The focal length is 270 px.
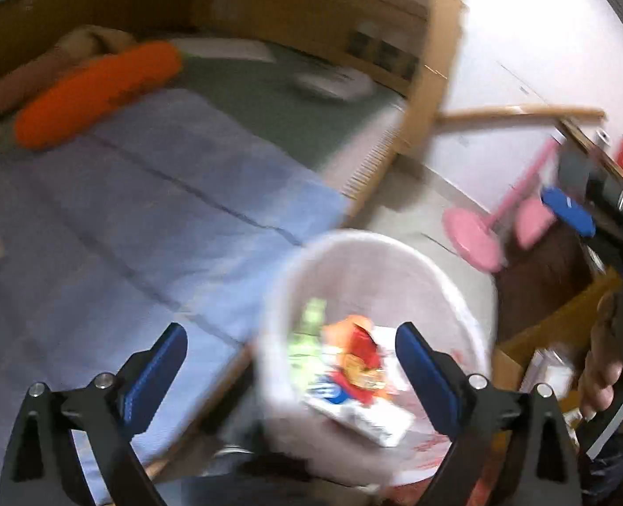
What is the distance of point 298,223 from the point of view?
390 mm

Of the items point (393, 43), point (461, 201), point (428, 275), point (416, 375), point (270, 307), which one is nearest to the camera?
point (416, 375)

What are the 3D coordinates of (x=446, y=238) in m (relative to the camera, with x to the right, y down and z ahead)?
(0.614, -0.065, 1.128)

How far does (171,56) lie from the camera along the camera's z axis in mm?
513

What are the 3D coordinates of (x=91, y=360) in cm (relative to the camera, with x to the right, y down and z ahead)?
(-22.7, 11.4, 19.7)

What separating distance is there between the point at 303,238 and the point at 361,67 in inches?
43.04

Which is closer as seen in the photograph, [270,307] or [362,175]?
[270,307]

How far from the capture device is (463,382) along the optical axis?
0.072 metres

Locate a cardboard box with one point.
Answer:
(535,347)

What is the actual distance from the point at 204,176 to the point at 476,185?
1.357 meters

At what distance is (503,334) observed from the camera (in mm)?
824

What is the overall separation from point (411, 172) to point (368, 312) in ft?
3.909

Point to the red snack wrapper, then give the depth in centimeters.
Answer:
(361,358), 30.8 centimeters

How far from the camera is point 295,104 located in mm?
654

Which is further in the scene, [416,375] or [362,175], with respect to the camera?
[362,175]

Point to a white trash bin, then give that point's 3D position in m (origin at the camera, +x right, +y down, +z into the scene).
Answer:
(372, 250), at (0.076, -0.003, 0.336)

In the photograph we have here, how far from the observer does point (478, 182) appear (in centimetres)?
120.3

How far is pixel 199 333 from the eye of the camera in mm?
261

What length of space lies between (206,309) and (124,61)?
0.601 metres

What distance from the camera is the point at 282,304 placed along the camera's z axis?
22.3cm
